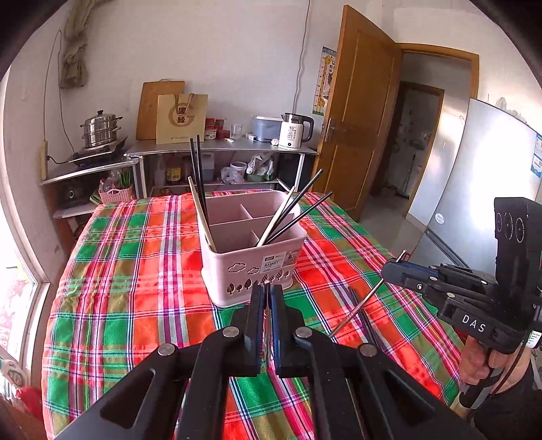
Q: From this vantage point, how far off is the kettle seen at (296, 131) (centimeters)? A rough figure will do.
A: 117
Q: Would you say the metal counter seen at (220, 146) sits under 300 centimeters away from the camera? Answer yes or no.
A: yes
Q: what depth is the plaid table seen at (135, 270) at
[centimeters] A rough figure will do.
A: 33
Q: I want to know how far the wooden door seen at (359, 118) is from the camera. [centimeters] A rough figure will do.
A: 130
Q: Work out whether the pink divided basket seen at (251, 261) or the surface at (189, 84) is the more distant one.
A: surface at (189, 84)
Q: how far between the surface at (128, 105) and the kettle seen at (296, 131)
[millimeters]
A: 1214
